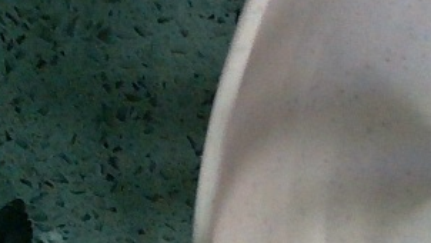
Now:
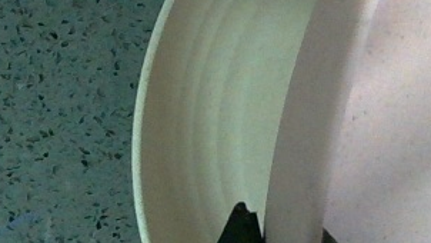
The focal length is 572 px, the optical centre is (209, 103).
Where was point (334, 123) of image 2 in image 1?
moved
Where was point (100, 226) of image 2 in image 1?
out of view
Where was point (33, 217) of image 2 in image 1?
out of view
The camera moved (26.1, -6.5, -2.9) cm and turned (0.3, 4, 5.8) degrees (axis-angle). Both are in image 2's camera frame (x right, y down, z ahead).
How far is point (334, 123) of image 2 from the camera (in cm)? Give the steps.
In image 1: it moved, so can't triangulate
Estimated depth ≈ 7.4 cm
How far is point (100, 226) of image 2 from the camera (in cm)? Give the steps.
In image 1: out of view, so can't triangulate
Estimated depth ≈ 18.8 cm
